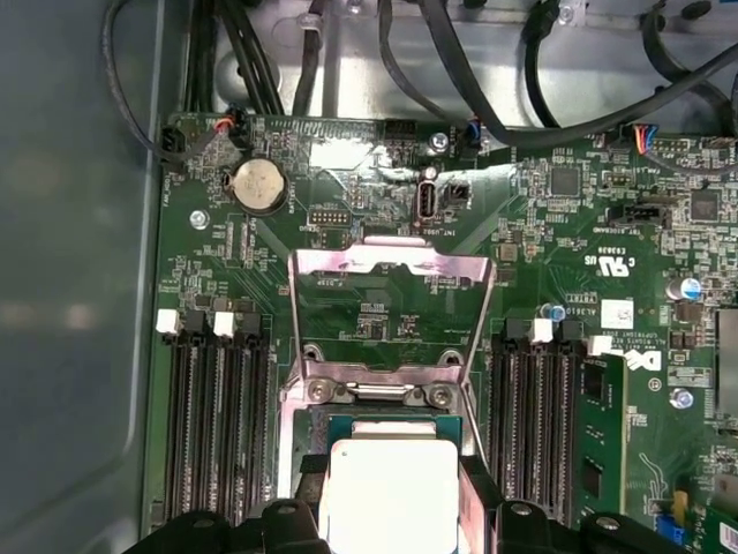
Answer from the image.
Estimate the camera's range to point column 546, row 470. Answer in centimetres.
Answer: 17.5 centimeters
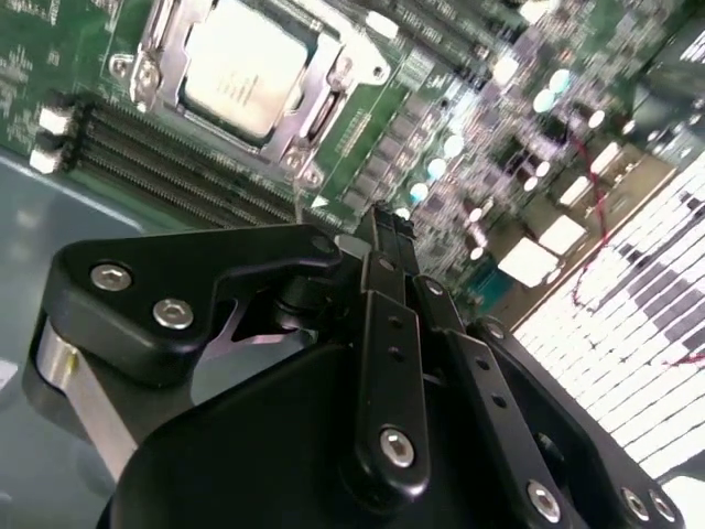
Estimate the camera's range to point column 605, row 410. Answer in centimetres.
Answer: 32.9 centimeters
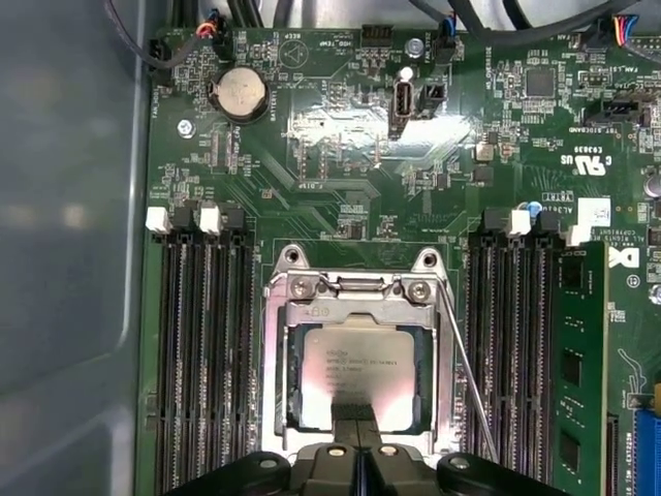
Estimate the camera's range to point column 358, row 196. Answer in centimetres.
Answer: 16.8 centimeters
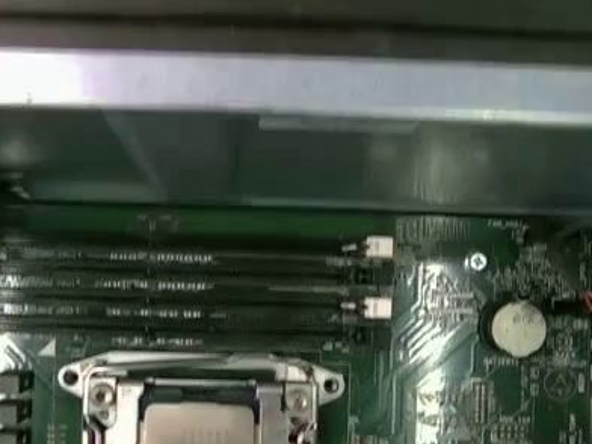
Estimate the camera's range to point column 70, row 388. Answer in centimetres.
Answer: 20.3 centimeters
